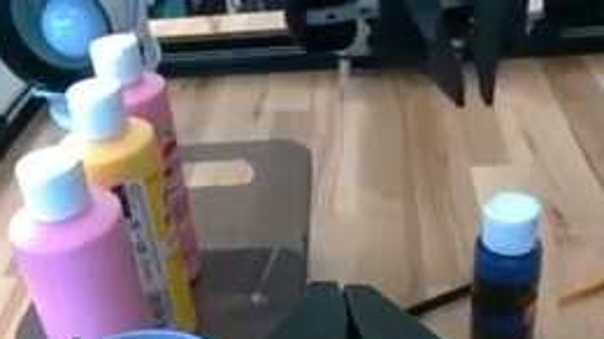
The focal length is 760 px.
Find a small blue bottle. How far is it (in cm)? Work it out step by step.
Position in the image: (509, 249)
Opposite edges: (472, 279), (537, 285)
Apparent size = √((537 - 472)² + (285 - 279)²) = 65 px
Real size ≈ 3.2 cm
Depth = focal length · real size / apparent size = 760 · 3.2 / 65 = 37.4 cm
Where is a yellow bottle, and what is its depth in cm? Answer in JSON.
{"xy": [112, 138], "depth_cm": 38.0}
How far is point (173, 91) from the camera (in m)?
0.78
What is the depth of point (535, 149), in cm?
60.8
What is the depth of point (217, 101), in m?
0.75
